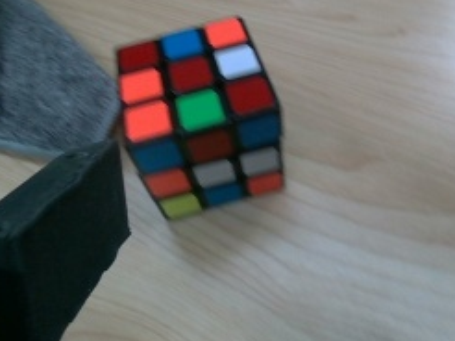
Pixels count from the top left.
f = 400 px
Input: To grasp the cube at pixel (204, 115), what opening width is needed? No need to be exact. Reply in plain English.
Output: Around 5 cm, I'd say.
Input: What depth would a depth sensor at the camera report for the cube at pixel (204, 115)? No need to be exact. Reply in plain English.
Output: Around 14 cm.
